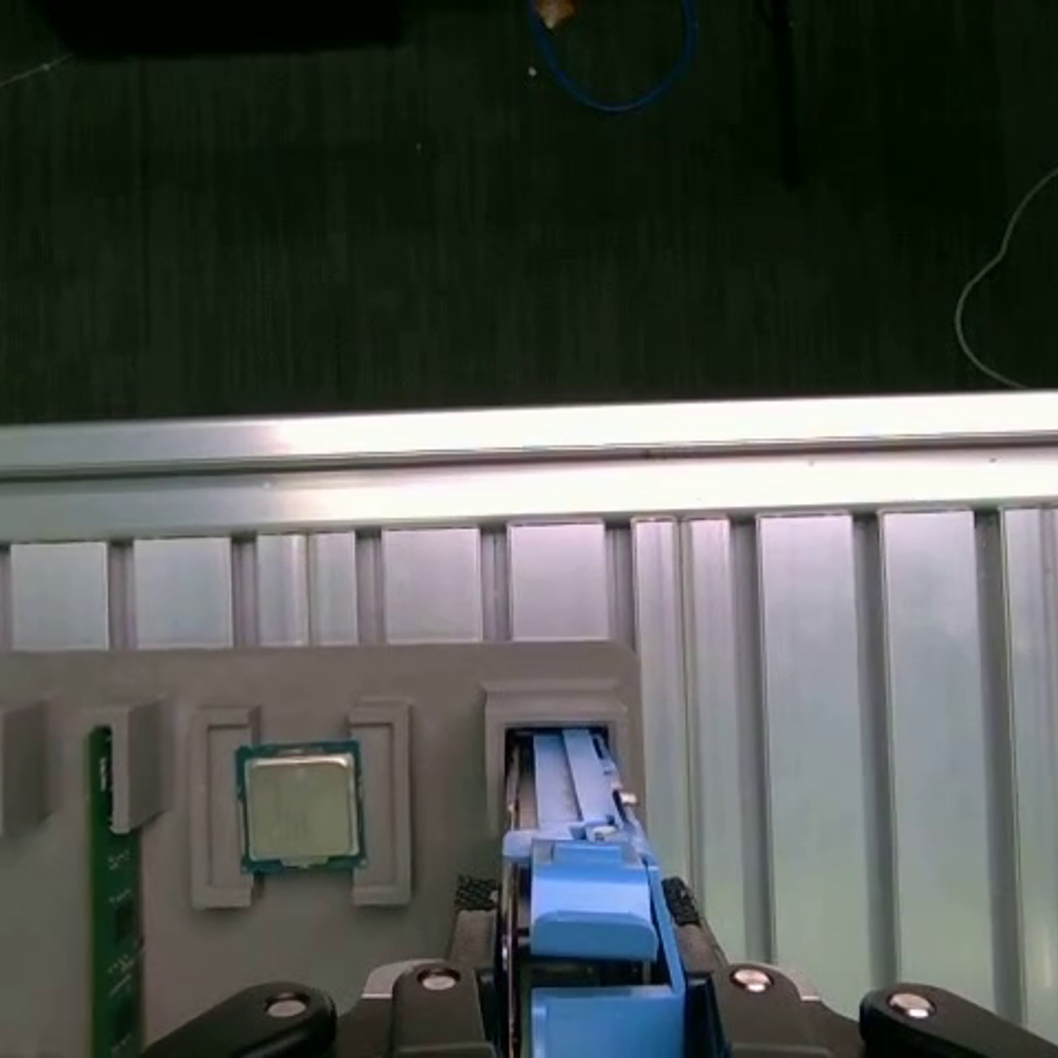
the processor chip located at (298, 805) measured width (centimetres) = 3.5
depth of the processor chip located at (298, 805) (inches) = 10.0
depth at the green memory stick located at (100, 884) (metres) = 0.246
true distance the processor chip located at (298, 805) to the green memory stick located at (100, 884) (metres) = 0.059
